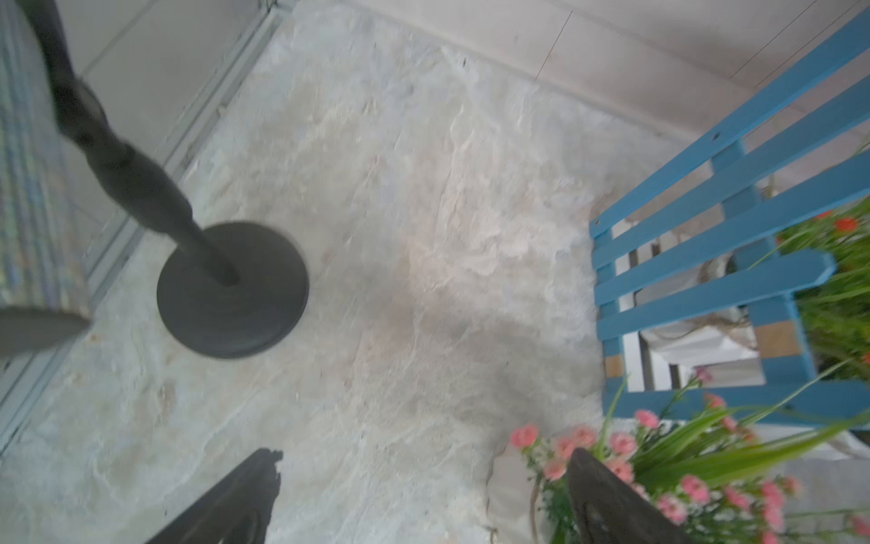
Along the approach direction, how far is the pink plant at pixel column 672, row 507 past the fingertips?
1.5 cm
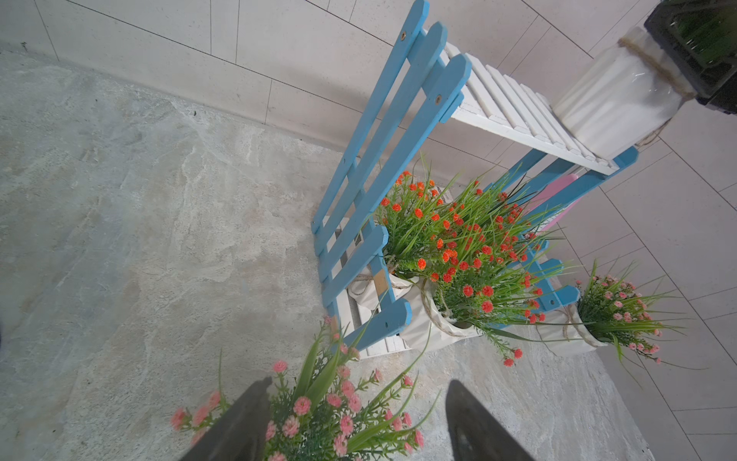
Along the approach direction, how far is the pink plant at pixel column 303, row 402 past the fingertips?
3.8 cm
